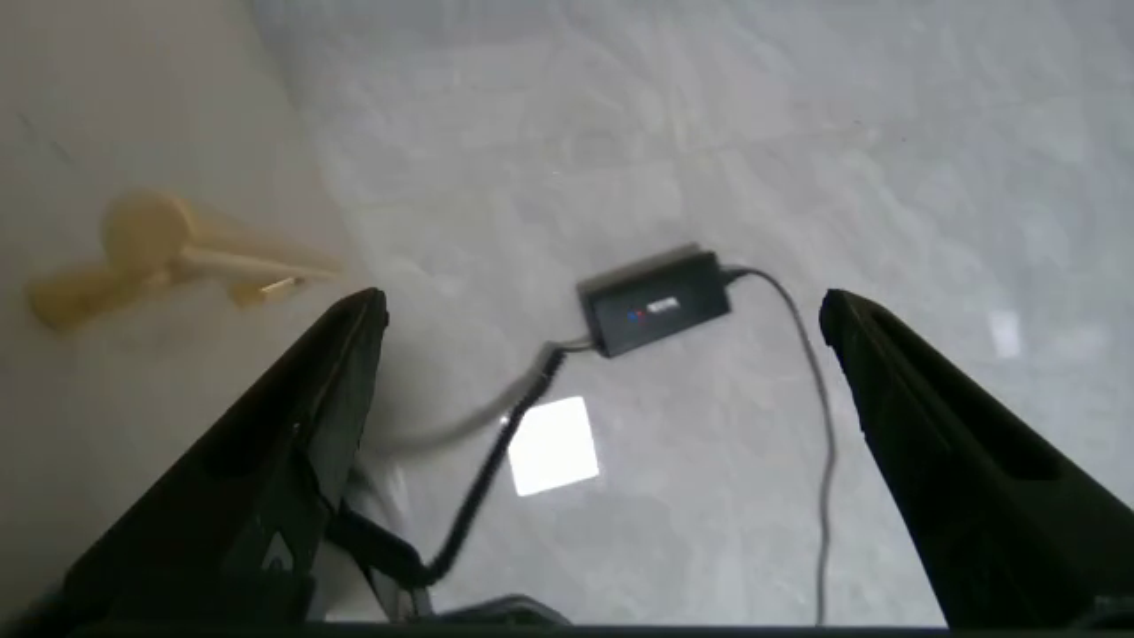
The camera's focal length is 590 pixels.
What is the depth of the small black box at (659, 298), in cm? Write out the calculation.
Physical size ≈ 20.4 cm
Edges: (589, 323), (721, 278)
Size in pixels = √((721 − 589)² + (323 − 278)²) = 139 px
Distance from the camera = focal length × physical size / size in pixels = 590 × 20.4 / 139 = 86.6 cm
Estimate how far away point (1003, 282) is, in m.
1.010
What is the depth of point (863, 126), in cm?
93.4
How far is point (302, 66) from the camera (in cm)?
74.7
